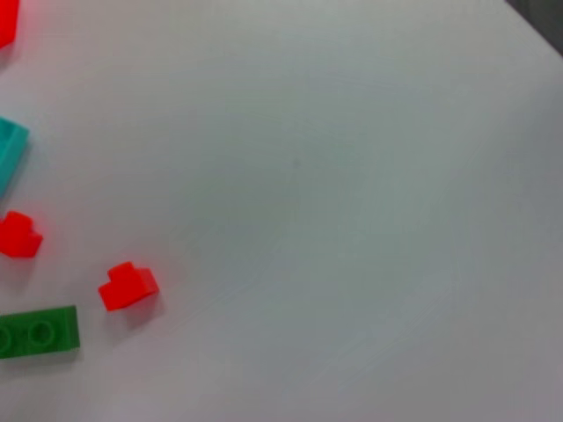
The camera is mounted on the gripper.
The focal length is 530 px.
<question>What's the camera depth reading for the surface at (370, 192)? Measure in centimetres. Format: JSON</question>
<answer>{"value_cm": 20.0}</answer>
<question>Give me the direct distance from the surface at (216, 280) to the surface at (22, 310). Measure in centimetres. Format: JSON</question>
<answer>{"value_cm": 7.5}</answer>
<question>From this vantage point, how far off is the surface at (391, 238)? Measure in centimetres. Format: JSON</question>
<answer>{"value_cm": 19.8}</answer>
<question>Depth reading at the surface at (413, 142)? Measure in centimetres. Format: JSON</question>
<answer>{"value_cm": 20.0}</answer>
